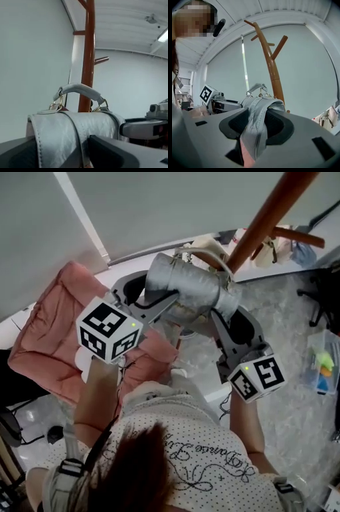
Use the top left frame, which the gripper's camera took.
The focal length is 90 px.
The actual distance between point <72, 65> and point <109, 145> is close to 1.77 metres.
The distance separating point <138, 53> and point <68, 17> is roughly 2.42 metres.
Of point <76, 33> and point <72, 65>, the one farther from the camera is point <72, 65>.
